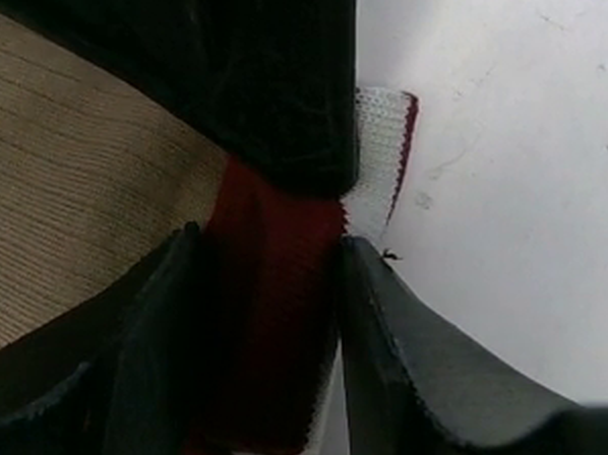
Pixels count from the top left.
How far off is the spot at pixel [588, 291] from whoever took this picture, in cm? 17.1 centimeters.
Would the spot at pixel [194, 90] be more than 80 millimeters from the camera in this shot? Yes.
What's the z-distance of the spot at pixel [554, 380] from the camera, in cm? 16.6 centimeters.
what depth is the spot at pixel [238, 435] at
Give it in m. 0.143 meters.
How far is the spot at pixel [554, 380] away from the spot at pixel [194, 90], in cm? 9.5 centimeters.
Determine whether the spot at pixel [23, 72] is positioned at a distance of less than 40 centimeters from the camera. Yes.
